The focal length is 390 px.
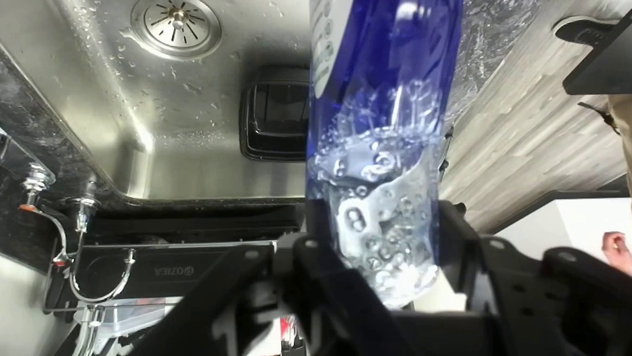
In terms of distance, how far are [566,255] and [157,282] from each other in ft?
2.101

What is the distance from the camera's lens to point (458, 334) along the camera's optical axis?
90 millimetres

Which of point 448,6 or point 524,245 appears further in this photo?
point 524,245

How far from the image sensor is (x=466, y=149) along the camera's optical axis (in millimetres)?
2490

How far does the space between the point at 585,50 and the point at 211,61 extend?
6.016 ft

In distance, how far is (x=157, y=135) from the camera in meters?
0.737

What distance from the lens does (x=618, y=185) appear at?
10.592 ft

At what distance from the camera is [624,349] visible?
0.100 meters

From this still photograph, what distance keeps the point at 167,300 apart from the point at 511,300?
63.8 cm

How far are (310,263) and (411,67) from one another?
0.088m

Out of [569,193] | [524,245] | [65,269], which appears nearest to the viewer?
[65,269]

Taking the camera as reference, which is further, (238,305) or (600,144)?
(600,144)

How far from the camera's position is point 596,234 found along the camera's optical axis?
314.7 centimetres

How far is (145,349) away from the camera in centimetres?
8.1

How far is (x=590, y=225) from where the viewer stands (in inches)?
124.92

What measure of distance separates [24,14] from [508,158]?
2.761 m

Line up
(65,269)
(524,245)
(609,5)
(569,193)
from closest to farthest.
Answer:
(65,269) < (609,5) < (569,193) < (524,245)

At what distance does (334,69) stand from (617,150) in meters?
3.188

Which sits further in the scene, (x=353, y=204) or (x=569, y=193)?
(x=569, y=193)

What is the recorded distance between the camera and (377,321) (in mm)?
84

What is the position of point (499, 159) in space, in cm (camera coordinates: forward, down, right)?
(266.3, -12.1, 123.3)

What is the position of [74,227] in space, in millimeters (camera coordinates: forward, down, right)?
(586, 74, -361)

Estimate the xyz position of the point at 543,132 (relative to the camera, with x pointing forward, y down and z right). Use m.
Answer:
(2.365, -0.274, 1.352)
